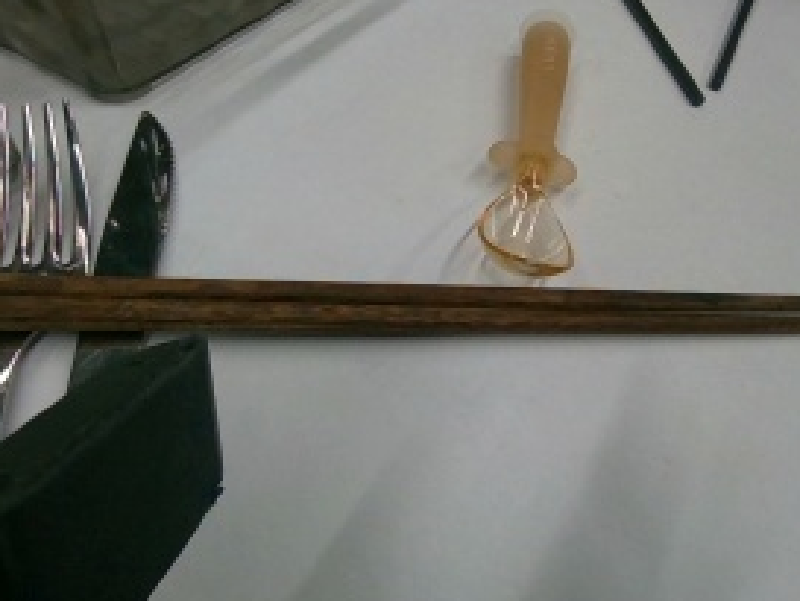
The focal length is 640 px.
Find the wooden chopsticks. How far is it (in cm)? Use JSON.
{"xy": [379, 306], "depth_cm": 15.5}
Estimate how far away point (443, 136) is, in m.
0.21
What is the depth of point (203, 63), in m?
0.21
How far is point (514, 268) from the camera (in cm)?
17.5
